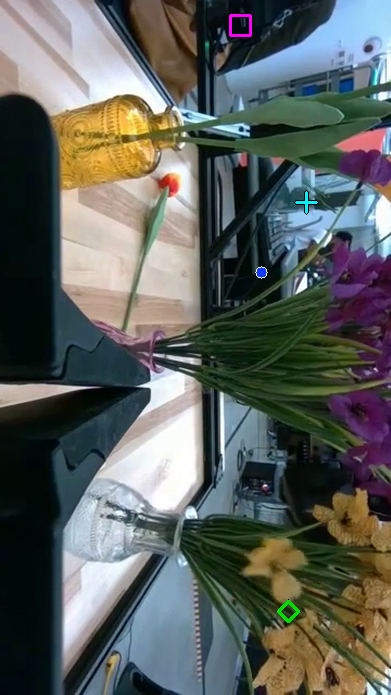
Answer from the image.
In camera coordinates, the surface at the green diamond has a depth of 0.237 meters.
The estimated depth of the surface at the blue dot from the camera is 1.048 meters.
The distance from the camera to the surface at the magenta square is 0.706 meters.
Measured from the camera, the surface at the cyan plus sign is 1.238 meters away.
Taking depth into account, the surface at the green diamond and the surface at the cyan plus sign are 1.267 meters apart.
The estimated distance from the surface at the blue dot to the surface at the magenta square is 0.557 meters.
